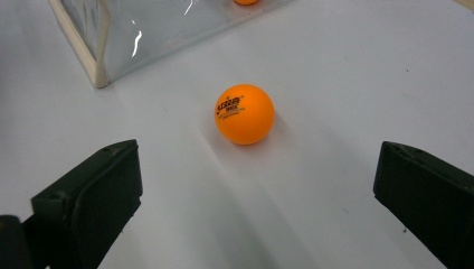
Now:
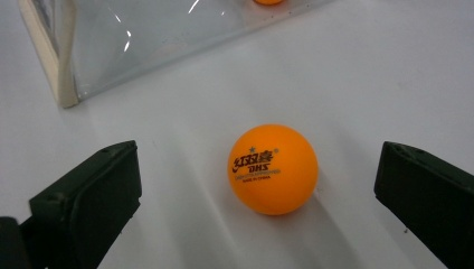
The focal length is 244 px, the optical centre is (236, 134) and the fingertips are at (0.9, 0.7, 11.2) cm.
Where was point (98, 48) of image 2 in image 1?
[119, 45]
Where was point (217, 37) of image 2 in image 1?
[207, 32]
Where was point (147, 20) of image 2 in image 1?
[153, 22]
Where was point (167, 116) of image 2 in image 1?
[172, 90]
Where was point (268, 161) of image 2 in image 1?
[237, 103]
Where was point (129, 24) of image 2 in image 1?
[140, 25]
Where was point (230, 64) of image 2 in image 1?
[217, 51]
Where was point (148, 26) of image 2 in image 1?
[154, 26]
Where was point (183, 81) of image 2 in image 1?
[183, 65]
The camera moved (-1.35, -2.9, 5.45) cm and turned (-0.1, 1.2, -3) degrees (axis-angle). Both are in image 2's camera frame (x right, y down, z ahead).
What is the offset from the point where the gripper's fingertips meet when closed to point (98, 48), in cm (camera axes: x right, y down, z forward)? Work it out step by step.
In image 1: (119, 45)
Lens distortion: small
Corrected for the turn = (119, 45) rotated by (0.1, -1.2, 3) degrees = (117, 37)
Shift in x = 117 - 98 = 19 px
Pixels from centre = 117 - 236 = -119 px
Depth = (focal length * move right - pixels from centre * move ahead) / shift = (244 * (-1.35) - (-119) * 5.45) / 19 = (-329.4 - (-648.55)) / 19 = 319.15 / 19 = 16.8 cm
Right of the camera = (x - centre x) * depth / focal length = (98 - 236) * 16.8 / 244 = -9.5 cm
Down from the camera = (y - centre y) * depth / focal length = (48 - 134) * 16.8 / 244 = -5.9 cm
Offset = (right, down, depth) - fingertips = (-9.5, -5.9, 16.8) - (0.9, 0.7, 11.2) = (-10.4, -6.6, 5.6) cm
If I closed now, would that point be between the fingertips? no
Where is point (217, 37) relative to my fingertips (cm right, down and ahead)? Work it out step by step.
In image 1: (207, 32)
Lens distortion: small
Corrected for the turn = (207, 32) rotated by (0.1, -1.2, 3) degrees = (207, 30)
Shift in x = 207 - 217 = -10 px
Pixels from centre = 207 - 236 = -29 px
Depth = (focal length * move right - pixels from centre * move ahead) / shift = (244 * (-1.35) - (-29) * 5.45) / (-10) = (-329.4 - (-158.05)) / (-10) = -171.35 / (-10) = 17.1 cm
Right of the camera = (x - centre x) * depth / focal length = (217 - 236) * 17.1 / 244 = -1.3 cm
Down from the camera = (y - centre y) * depth / focal length = (37 - 134) * 17.1 / 244 = -6.8 cm
Offset = (right, down, depth) - fingertips = (-1.3, -6.8, 17.1) - (0.9, 0.7, 11.2) = (-2.2, -7.5, 5.9) cm
If I closed now, would that point be between the fingertips? no
